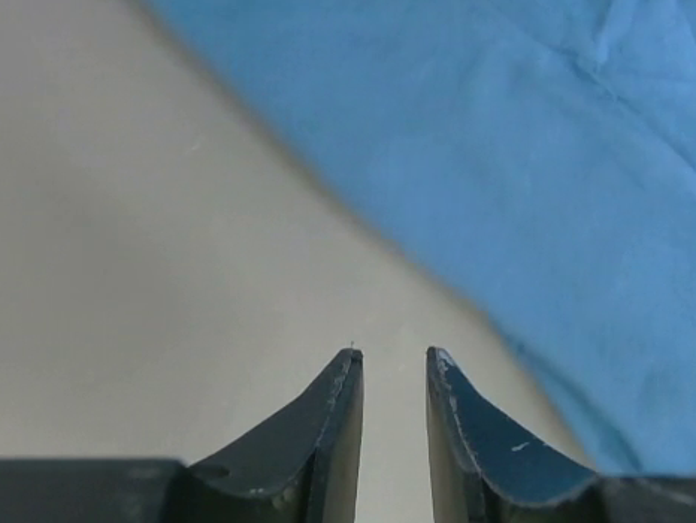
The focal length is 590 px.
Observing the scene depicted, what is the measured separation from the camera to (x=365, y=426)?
0.254 metres

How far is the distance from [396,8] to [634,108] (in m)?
0.107

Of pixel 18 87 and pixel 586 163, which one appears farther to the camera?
pixel 586 163

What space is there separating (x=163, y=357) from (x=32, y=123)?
9.9cm

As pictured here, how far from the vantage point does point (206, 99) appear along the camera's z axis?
0.733ft

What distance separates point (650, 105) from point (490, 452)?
21.4cm

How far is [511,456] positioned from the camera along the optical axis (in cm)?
7.7

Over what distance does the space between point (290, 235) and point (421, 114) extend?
7.0cm

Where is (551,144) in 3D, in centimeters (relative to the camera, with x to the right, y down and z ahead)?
(8.4, -4.8, 23.7)

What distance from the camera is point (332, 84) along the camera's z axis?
0.225 m

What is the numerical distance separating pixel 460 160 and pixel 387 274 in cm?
5.5

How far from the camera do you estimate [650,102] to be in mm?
239

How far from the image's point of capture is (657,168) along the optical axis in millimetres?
243

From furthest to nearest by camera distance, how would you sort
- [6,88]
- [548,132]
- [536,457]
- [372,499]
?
[372,499]
[548,132]
[6,88]
[536,457]

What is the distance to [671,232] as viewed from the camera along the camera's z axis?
0.816 feet

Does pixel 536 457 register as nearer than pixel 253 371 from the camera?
Yes

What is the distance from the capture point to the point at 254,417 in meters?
0.248

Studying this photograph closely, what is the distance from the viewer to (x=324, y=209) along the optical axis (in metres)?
0.235

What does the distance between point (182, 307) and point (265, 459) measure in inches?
6.56

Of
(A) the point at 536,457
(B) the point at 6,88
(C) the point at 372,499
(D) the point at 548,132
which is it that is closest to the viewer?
(A) the point at 536,457

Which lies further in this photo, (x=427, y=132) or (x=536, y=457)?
(x=427, y=132)

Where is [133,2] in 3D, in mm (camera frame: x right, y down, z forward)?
(-76, -92, 215)

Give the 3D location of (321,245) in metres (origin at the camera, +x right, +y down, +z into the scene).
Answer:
(-0.010, -0.006, 0.238)
